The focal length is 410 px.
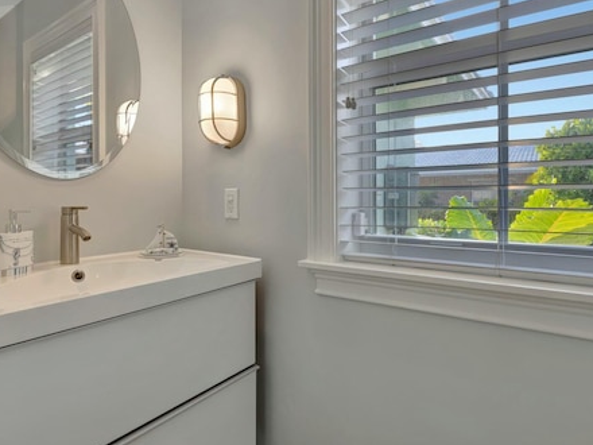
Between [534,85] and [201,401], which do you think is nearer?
[534,85]

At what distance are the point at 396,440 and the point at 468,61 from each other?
3.39 ft

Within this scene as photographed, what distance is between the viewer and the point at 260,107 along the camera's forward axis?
1359mm

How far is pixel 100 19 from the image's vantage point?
1364 millimetres

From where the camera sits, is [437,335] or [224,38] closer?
[437,335]

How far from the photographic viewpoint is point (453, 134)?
1.04 metres

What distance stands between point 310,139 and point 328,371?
71cm

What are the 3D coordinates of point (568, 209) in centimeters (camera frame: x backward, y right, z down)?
(-88, 60, -3)

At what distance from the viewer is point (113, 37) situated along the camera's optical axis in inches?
55.0

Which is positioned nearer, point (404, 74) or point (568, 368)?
point (568, 368)

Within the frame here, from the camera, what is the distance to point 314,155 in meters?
1.22

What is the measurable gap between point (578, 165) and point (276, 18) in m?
0.97

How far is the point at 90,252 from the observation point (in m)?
1.39

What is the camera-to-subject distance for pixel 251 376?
133 centimetres

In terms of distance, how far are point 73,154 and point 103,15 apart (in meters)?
0.49

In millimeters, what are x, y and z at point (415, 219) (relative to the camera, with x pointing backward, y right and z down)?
(-1125, 334, -11)

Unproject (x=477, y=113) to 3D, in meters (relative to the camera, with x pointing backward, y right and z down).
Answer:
(-1.00, 0.46, -0.28)

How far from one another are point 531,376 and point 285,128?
0.95 metres

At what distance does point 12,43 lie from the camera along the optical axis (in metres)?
1.18

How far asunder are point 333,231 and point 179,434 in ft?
2.24

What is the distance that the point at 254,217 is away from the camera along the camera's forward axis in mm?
1408

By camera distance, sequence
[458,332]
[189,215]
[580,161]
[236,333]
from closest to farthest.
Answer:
[580,161]
[458,332]
[236,333]
[189,215]

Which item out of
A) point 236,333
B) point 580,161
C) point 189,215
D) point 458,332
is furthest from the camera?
point 189,215
